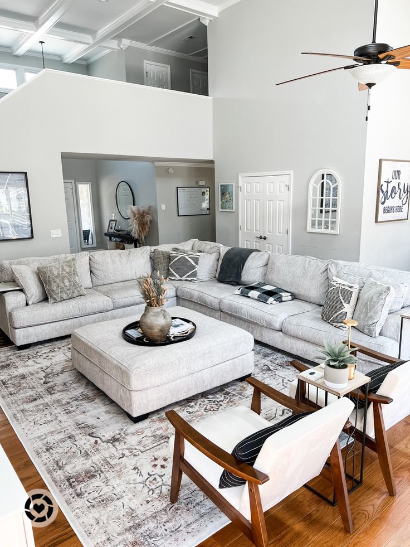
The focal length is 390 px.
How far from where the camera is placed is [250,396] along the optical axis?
3152 millimetres

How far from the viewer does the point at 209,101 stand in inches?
292

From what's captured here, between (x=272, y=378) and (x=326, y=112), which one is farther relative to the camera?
(x=326, y=112)

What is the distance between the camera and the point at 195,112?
725 centimetres

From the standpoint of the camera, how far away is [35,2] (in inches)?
256

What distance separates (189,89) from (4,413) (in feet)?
28.1

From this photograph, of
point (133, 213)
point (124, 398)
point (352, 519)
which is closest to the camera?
point (352, 519)

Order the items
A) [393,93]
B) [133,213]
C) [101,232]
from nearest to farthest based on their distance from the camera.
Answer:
[393,93] → [133,213] → [101,232]

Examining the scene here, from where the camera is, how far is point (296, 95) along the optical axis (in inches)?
231

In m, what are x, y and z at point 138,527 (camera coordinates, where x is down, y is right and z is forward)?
(1.26, -0.33, 1.94)

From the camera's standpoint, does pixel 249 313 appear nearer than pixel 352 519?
No

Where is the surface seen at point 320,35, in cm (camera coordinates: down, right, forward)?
(-329, 159, 543)

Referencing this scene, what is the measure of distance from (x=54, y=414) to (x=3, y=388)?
729mm

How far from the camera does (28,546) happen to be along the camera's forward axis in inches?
44.1

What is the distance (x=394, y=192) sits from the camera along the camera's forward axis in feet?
18.8

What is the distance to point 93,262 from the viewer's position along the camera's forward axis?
5.18 m

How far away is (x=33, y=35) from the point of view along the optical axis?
7559 mm

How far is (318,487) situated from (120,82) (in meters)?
6.24

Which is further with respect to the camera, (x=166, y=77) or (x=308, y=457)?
(x=166, y=77)

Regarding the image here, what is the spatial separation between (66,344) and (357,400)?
328 cm

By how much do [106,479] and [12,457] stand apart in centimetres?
67

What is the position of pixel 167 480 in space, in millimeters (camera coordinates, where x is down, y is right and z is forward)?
(1191, -216, 2254)

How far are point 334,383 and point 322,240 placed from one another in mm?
4155
